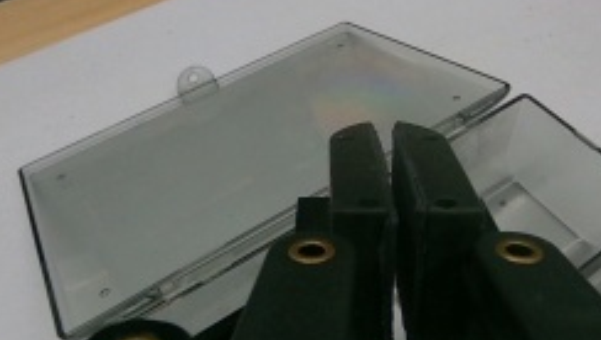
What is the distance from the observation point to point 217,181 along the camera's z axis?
244 mm

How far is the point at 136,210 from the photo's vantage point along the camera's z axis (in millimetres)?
239

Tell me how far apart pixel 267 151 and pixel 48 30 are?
200 millimetres

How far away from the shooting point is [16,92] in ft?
0.985

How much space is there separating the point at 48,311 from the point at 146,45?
0.164 meters

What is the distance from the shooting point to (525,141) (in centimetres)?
21.1

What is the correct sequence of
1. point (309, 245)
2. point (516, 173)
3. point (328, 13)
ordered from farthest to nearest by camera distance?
point (328, 13) > point (516, 173) > point (309, 245)

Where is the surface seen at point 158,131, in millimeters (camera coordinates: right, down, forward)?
(-68, -18, 269)

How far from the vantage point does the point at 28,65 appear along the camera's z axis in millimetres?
314

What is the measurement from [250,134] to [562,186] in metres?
0.142

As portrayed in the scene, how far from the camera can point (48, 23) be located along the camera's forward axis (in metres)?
0.368

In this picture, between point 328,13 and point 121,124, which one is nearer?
point 121,124

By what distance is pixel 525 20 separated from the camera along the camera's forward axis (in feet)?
1.002

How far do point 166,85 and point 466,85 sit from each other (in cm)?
15.8

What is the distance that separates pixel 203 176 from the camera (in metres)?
0.248

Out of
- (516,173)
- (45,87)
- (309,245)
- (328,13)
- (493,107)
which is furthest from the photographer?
(328,13)

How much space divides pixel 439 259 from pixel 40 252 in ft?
0.636

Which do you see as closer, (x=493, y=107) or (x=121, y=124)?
(x=493, y=107)

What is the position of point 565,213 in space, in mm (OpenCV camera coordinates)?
(110, 18, 212)

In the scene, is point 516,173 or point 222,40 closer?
point 516,173

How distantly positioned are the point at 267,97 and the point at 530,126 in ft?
0.432

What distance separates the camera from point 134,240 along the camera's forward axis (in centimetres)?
22.8

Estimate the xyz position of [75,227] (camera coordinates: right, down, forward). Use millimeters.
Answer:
(-96, 25, 238)
